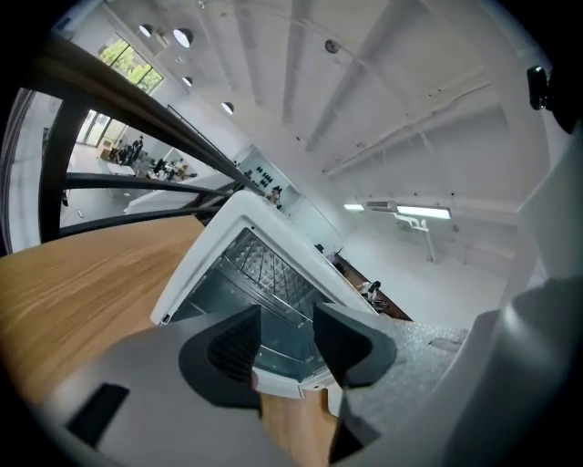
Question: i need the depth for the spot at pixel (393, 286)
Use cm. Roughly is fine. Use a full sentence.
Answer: From where the picture was taken, the spot at pixel (393, 286) is about 280 cm away.

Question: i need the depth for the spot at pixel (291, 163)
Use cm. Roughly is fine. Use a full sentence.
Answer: From where the picture was taken, the spot at pixel (291, 163) is about 530 cm away.

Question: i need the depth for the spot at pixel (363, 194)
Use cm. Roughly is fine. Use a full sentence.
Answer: From where the picture was taken, the spot at pixel (363, 194) is about 428 cm away.

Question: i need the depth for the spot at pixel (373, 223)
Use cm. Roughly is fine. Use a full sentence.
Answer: From where the picture was taken, the spot at pixel (373, 223) is about 477 cm away.

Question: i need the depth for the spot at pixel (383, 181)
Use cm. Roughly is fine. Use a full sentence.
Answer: From where the picture was taken, the spot at pixel (383, 181) is about 307 cm away.

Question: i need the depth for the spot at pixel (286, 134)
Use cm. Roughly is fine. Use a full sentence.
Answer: From where the picture was taken, the spot at pixel (286, 134) is about 490 cm away.

